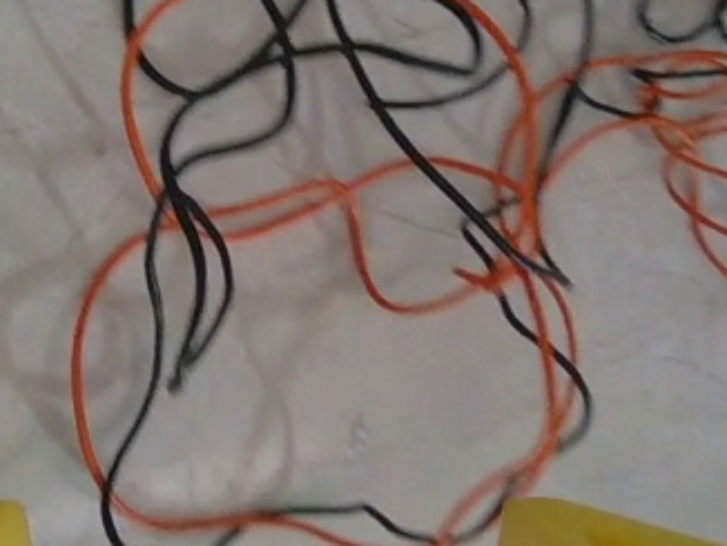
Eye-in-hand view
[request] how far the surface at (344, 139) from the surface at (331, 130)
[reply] That's roughly 0.4 cm.
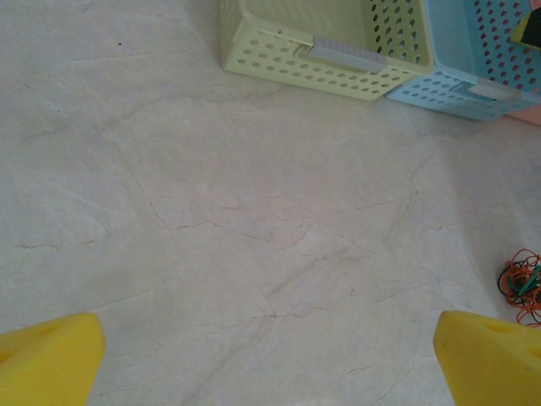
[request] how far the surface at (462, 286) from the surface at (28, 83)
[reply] That's roughly 48.9 cm.
